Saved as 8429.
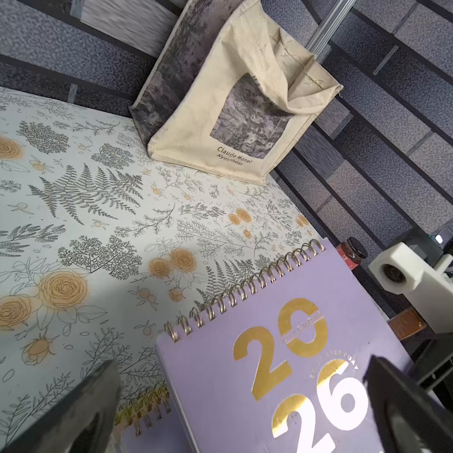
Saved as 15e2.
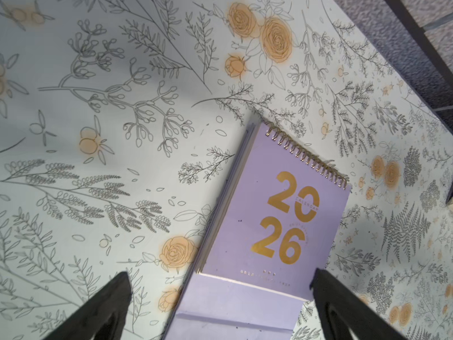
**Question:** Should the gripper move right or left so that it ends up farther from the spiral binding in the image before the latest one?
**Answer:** left

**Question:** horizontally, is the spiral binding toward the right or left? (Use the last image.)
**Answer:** right

